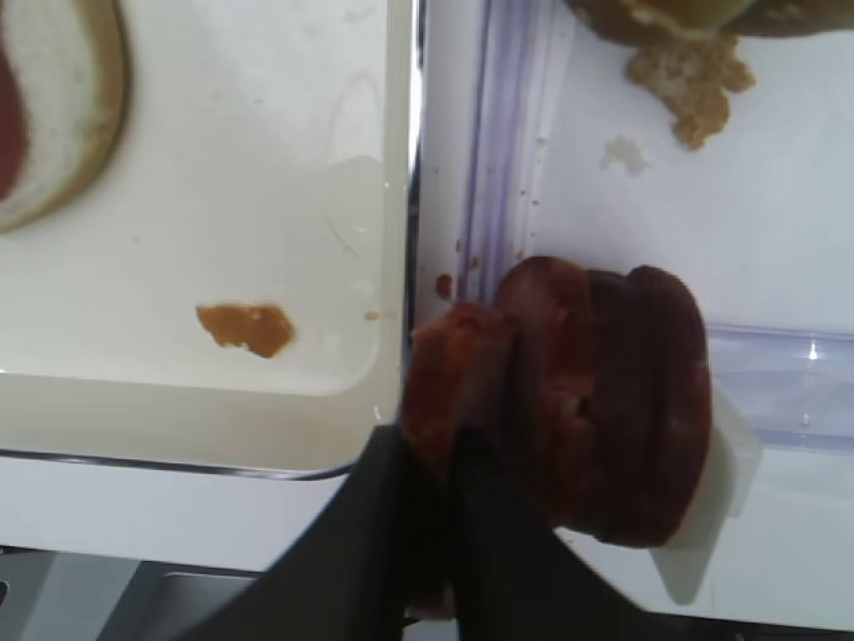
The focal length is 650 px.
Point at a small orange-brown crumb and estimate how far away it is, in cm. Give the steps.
Position in the image: (246, 329)
Edges: (204, 329), (294, 331)
Apparent size = √((294 − 204)² + (331 − 329)²) = 90 px
Actual size ≈ 2.5 cm
Depth = focal length × actual size / apparent size = 650 × 2.5 / 90 = 18.1 cm
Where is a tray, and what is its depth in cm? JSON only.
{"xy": [267, 159], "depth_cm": 16.1}
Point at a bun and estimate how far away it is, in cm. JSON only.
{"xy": [62, 120], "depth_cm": 14.7}
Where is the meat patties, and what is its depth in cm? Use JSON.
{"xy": [607, 402], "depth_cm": 11.9}
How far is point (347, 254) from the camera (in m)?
0.169
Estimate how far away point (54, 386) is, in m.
0.188
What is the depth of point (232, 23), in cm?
14.9
